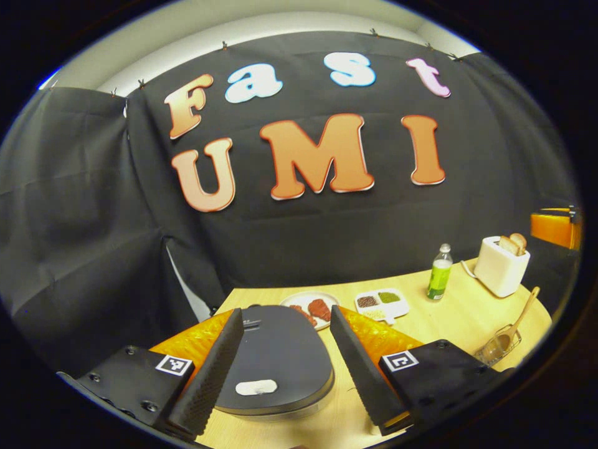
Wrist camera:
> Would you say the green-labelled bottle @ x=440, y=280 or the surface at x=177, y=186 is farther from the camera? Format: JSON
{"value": "surface at x=177, y=186"}
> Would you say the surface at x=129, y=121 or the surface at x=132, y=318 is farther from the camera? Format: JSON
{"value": "surface at x=129, y=121"}
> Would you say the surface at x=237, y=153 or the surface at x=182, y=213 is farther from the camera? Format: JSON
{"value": "surface at x=182, y=213"}
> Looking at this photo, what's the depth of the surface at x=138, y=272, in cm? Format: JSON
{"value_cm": 63.9}
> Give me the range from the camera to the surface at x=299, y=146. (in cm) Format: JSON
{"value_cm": 61.0}
